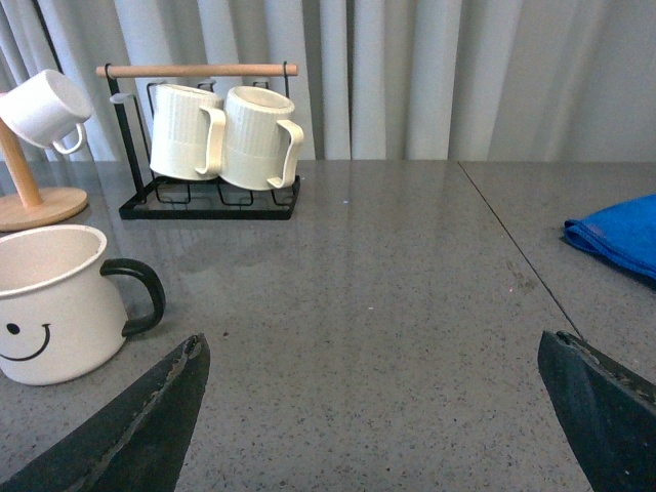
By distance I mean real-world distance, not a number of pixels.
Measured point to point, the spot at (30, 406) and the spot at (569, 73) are 847 millimeters apart.
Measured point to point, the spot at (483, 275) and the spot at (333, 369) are 196 millimeters apart.
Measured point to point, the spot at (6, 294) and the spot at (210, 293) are 168 millimeters apart.
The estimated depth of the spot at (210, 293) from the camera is 389 millimeters.
